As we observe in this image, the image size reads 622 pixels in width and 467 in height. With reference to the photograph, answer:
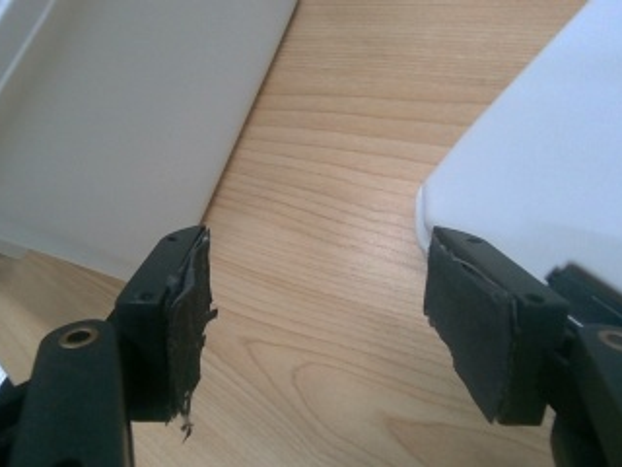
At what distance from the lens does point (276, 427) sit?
169 mm

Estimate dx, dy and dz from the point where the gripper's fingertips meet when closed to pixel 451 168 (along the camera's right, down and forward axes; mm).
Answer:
(46, -28, 31)

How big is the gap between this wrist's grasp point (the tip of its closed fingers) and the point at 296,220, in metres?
0.092

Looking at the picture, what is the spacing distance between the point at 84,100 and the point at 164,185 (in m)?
0.055

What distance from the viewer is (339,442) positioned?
0.156 m

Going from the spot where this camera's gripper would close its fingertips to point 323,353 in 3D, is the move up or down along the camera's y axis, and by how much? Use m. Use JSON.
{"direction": "down", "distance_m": 0.042}

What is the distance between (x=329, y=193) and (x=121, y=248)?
0.100m

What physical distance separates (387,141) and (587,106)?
0.081m

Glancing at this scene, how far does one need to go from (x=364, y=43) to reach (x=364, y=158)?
73 millimetres

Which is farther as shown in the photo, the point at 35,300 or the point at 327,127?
the point at 35,300

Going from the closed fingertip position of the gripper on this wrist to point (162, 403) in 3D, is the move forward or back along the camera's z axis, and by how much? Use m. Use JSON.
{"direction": "back", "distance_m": 0.041}

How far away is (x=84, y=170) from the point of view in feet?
0.546

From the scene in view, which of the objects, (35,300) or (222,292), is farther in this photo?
(35,300)

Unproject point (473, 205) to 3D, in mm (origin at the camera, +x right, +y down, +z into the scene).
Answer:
(50, -9, 136)

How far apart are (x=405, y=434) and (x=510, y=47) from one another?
0.532 ft

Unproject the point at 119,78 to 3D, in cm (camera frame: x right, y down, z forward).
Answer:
(-8.0, -6.5, 17.1)

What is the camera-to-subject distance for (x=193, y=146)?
213 mm

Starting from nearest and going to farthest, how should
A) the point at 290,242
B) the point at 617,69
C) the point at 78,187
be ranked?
the point at 617,69
the point at 78,187
the point at 290,242

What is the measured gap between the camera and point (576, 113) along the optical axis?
133 millimetres

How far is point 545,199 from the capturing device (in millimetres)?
127

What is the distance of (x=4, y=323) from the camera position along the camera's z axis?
0.298 meters

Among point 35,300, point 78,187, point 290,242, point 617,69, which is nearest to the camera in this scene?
point 617,69

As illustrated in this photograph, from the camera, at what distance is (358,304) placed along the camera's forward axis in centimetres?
17.3

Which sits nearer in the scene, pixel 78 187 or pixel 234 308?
pixel 78 187

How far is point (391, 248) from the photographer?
0.577 feet

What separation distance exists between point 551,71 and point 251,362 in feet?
0.517

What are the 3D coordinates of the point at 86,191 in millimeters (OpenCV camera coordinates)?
(-94, -17, 169)
